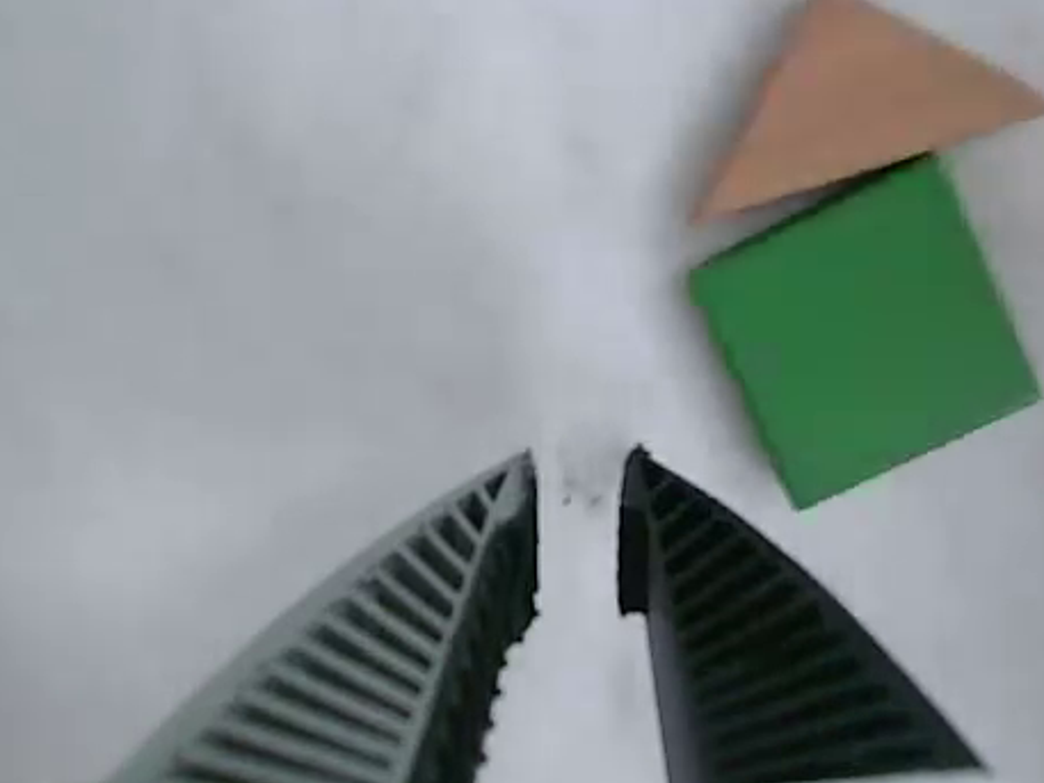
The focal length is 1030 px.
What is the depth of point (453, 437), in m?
0.143
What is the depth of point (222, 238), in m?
0.140
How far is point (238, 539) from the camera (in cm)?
14.8
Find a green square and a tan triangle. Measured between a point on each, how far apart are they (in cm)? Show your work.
Green square: pixel (860, 323), depth ≈ 12.8 cm
Tan triangle: pixel (864, 90), depth ≈ 12.5 cm
Offset across the image ≈ 2.8 cm
Depth offset = 12.8 − 12.5 = 0.3 cm
Total distance = √(offset across the image² + depth offset²) = √(2.8² + 0.3²) = 2.8 cm
